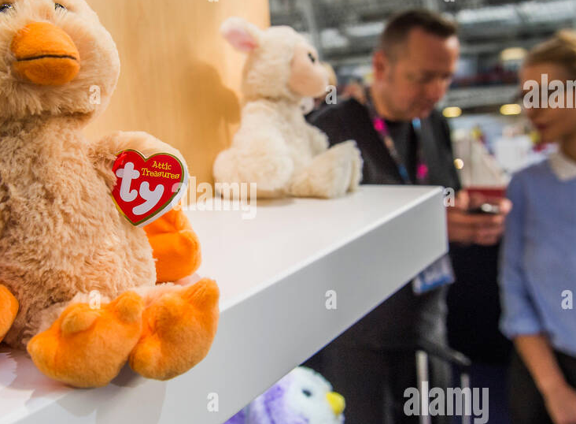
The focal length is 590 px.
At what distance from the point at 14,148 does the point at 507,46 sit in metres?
2.52

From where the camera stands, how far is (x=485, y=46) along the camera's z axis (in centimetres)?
271

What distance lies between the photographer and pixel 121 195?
19.6 inches

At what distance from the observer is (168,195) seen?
0.49 metres

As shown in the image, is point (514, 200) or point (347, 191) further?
point (514, 200)

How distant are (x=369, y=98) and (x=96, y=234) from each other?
1301 millimetres

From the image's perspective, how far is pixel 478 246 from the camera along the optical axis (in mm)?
1930

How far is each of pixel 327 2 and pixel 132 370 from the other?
2557 mm

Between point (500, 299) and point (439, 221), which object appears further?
point (500, 299)

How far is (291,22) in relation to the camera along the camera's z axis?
7.42 ft

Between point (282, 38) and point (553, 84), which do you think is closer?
point (282, 38)

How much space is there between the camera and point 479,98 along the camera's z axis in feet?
8.24

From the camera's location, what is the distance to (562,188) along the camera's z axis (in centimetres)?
170

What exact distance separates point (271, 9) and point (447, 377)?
116 cm

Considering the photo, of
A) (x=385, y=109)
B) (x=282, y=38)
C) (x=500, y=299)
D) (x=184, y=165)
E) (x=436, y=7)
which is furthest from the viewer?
(x=436, y=7)

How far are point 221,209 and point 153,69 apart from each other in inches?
10.3

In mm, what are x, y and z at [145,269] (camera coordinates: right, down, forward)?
(-128, 52, 520)

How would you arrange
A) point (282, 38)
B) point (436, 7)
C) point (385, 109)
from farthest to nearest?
point (436, 7)
point (385, 109)
point (282, 38)

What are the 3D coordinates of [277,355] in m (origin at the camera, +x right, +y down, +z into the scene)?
(-0.01, 0.16, 0.66)

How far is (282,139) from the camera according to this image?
110 cm

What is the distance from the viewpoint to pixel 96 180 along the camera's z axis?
49cm

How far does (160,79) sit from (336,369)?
2.75 feet

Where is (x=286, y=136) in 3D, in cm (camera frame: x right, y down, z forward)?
(-1, -14, 113)
